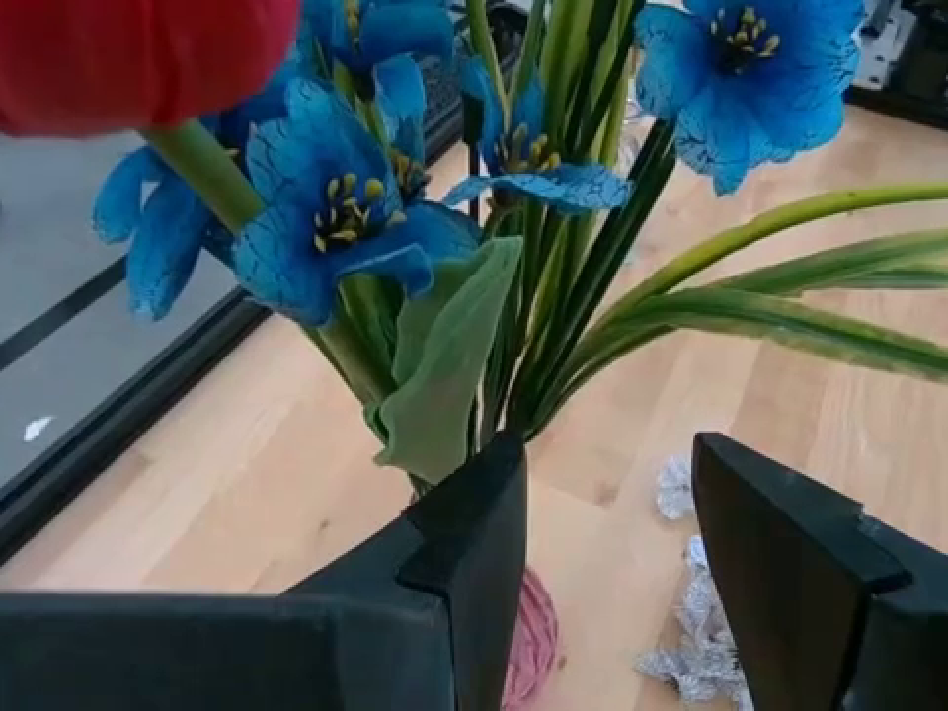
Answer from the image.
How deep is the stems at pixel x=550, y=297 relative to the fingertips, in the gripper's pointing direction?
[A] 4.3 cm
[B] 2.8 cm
B
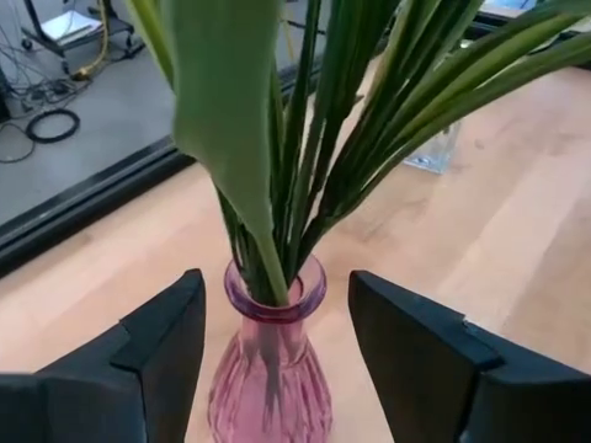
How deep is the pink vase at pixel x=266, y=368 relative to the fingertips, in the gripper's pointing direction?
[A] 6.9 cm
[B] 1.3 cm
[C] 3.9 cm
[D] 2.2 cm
C
